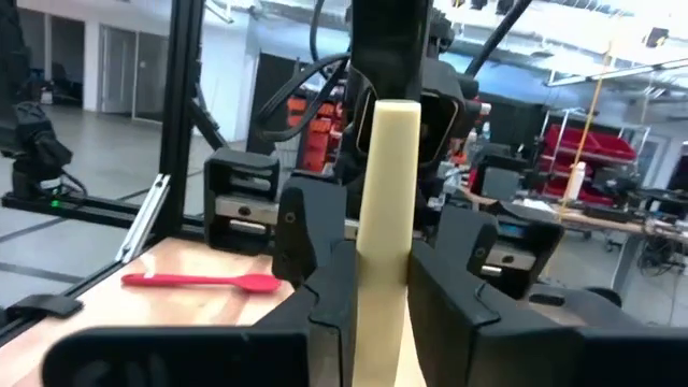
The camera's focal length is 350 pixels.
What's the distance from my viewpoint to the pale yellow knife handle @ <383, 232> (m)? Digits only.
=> 0.096
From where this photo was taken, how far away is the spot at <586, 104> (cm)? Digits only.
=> 454.1
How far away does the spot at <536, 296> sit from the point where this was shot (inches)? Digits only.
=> 19.3
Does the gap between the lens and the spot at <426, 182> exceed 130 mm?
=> yep
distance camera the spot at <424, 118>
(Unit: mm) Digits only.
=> 170
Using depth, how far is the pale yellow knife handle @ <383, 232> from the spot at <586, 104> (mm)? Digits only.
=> 5588
